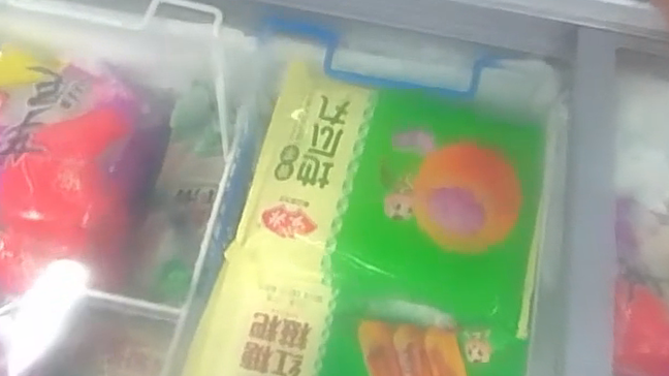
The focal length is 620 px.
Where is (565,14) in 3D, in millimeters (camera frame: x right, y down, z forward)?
(186, -139, 501)

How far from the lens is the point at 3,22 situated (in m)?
0.59

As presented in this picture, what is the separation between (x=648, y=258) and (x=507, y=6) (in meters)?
0.25

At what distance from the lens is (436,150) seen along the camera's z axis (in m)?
0.48

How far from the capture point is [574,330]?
1.222ft

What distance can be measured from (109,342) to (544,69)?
47.8 cm

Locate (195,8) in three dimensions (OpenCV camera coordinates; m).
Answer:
(-0.118, -0.152, 0.528)

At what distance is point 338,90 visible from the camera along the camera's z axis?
1.645 ft

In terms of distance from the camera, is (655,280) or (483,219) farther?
(655,280)

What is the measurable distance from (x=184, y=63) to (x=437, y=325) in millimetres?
326

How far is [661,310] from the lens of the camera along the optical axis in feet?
1.74

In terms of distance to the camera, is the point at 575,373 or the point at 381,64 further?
the point at 381,64

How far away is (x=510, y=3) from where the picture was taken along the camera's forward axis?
1.690 feet

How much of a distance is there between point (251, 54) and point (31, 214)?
0.23 metres

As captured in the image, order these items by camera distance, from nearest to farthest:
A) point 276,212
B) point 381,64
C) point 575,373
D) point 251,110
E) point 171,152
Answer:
point 575,373 < point 276,212 < point 381,64 < point 251,110 < point 171,152

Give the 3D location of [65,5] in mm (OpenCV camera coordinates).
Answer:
(-233, -158, 539)

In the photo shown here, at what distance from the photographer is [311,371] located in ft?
1.62

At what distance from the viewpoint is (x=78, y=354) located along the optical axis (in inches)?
23.99

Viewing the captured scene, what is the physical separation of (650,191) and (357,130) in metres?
0.26

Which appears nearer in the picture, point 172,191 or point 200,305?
point 200,305

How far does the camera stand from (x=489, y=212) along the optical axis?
47.5cm

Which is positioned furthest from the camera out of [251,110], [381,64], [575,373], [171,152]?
[171,152]

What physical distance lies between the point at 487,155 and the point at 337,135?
0.390ft
